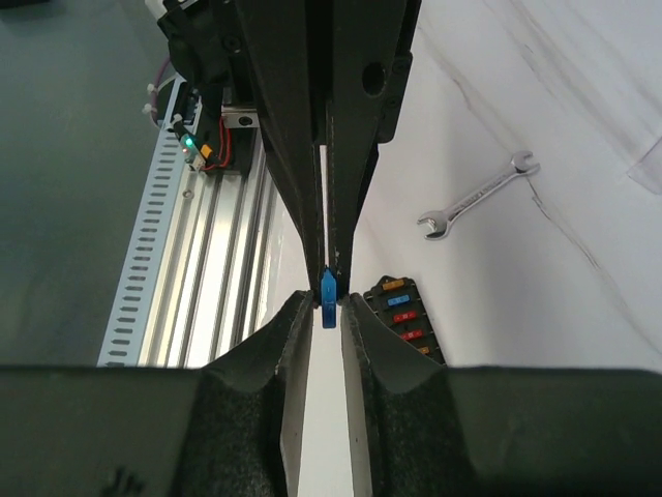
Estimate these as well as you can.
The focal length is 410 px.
Check: pixel [181, 230] nearer than 1 m to camera? Yes or no?
yes

what depth is pixel [239, 433] at
I need it in metres. Roughly is fine.
0.05

What's the distance to pixel [10, 310] from the camera position, in metres? Roughly is fine.
0.42

How far back from the lens is pixel [627, 61], in metres? Roughly is fine.
0.49

Could you check if pixel [69, 251] is closer to the camera than 0.9 m? Yes or no?
yes

